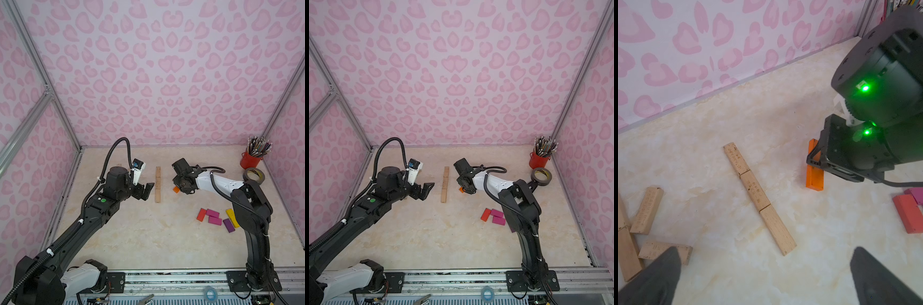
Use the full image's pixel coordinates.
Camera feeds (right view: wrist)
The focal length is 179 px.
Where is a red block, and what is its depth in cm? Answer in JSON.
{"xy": [910, 213], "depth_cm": 31.0}
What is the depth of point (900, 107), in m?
0.132
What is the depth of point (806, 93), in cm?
49.6
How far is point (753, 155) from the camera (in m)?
0.387
